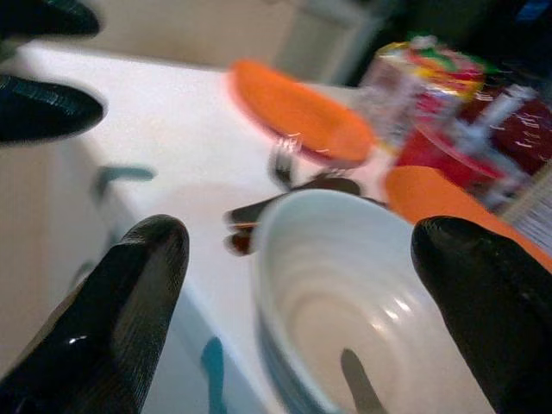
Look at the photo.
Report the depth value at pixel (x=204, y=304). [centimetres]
19.3 cm
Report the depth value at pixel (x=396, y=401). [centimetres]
18.7 cm
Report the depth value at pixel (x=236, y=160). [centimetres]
32.1 cm
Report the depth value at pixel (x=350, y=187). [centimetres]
35.6 cm
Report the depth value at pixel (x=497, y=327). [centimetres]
6.9 cm
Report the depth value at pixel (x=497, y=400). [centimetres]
7.0 cm
